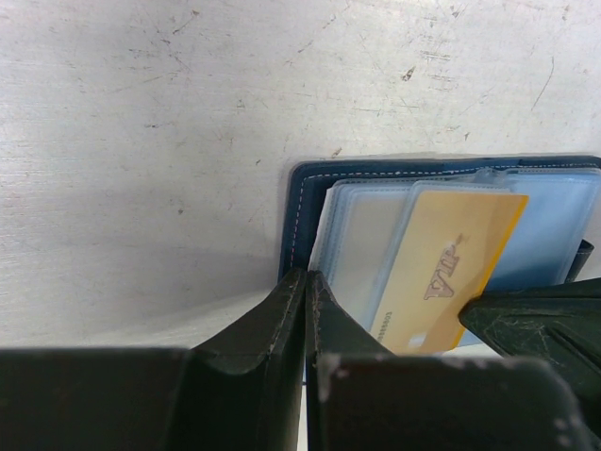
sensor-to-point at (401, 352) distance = 0.185 metres
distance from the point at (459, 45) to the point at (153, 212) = 0.110 metres
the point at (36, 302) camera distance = 0.121 metres
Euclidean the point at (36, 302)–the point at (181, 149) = 0.062 metres
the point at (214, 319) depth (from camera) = 0.150 metres
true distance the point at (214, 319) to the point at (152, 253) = 0.037 metres
